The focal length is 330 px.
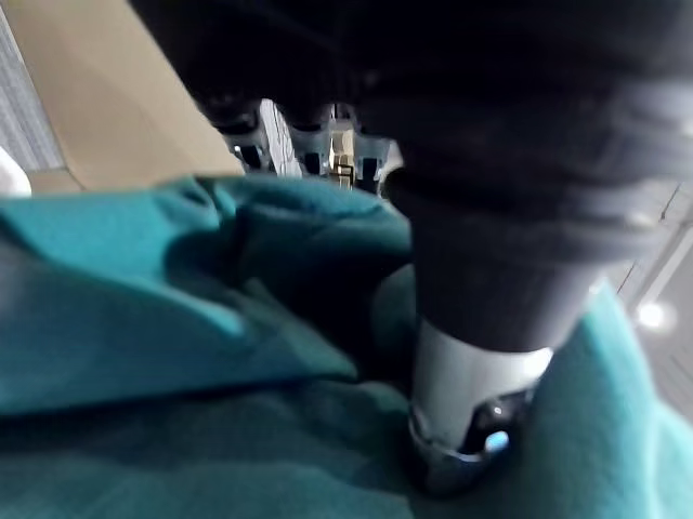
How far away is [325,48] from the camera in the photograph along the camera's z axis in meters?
0.053

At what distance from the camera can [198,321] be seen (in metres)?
0.072

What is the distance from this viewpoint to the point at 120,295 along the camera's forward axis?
0.073 m

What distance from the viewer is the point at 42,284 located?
6.9 cm

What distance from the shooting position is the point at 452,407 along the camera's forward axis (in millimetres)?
60

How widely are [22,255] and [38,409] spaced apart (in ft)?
0.114

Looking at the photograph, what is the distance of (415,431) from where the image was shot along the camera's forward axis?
0.066m

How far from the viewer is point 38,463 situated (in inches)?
2.45

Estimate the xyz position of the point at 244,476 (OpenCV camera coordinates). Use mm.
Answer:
(-20, 38, 60)

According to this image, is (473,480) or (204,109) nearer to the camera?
(473,480)

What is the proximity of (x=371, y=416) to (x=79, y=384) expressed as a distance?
5.9 cm

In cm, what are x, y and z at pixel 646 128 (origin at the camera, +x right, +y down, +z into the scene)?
(3.4, -1.6, 3.7)

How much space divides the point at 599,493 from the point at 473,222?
0.046 metres

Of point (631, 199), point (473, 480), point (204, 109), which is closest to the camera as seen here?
point (631, 199)

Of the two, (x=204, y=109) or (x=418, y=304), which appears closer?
(x=418, y=304)

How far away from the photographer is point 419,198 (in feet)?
0.160

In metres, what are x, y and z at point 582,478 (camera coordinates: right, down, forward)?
(0.036, 0.033, 0.051)

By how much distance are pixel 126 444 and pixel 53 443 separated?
1.4cm

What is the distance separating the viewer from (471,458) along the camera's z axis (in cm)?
6.1

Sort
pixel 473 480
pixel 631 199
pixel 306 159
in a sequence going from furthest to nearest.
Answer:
pixel 306 159
pixel 473 480
pixel 631 199

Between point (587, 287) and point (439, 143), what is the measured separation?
3.1 cm

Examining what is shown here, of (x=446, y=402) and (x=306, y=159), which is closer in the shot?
(x=446, y=402)

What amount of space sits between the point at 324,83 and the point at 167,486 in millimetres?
88
